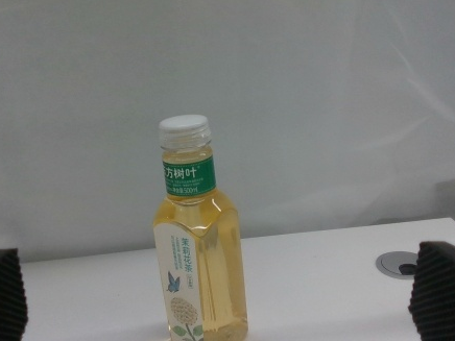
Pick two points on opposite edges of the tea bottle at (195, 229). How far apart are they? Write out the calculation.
Actual size ≈ 7.1 cm
Opposite edges: (153, 233), (239, 225)
Apparent size = √((239 − 153)² + (233 − 225)²) = 86 px
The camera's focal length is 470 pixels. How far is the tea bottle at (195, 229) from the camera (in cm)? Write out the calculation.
Distance = focal length × actual size / apparent size = 470 × 7.1 / 86 = 38.8 cm
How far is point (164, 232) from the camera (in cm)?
36.6
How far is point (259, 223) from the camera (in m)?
0.626
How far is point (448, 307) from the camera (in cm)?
10.3
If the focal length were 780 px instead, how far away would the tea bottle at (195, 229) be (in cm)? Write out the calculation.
Distance = focal length × actual size / apparent size = 780 × 7.1 / 86 = 64.4 cm
